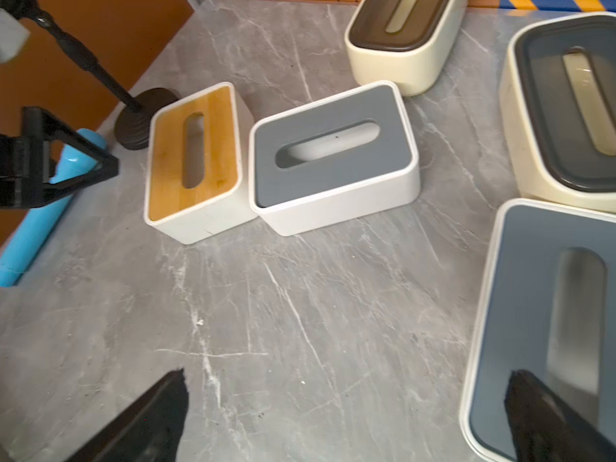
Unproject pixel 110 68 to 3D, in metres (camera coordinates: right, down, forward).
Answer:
(-0.359, -0.283, 0.632)

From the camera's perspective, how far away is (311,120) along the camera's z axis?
371 millimetres

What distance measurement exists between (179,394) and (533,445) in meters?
0.096

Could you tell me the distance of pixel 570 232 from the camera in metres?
0.231

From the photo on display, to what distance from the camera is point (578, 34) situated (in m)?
0.278

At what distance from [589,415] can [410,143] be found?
0.234m

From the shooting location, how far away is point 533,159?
0.254 m

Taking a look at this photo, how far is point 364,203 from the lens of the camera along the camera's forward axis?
0.340m

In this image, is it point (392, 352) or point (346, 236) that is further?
point (346, 236)

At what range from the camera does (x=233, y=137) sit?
40.4 cm

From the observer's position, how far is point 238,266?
0.402 meters

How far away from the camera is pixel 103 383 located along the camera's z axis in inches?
15.92

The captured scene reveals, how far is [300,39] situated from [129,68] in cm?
35.5

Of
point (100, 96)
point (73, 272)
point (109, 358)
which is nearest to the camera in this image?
point (109, 358)

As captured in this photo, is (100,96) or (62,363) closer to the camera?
(62,363)

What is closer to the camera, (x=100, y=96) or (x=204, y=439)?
(x=204, y=439)

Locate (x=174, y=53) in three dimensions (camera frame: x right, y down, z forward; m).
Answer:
(-0.253, -0.321, 0.641)

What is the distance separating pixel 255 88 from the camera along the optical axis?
1.706ft

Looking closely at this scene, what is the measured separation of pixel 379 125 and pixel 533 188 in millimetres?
157

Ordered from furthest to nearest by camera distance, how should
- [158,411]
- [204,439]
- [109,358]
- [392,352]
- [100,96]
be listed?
1. [100,96]
2. [109,358]
3. [204,439]
4. [392,352]
5. [158,411]

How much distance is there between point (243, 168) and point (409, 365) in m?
0.259

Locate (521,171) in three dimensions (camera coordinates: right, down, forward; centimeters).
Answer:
(20.4, -5.3, 28.5)

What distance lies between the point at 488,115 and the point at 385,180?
17.0 centimetres
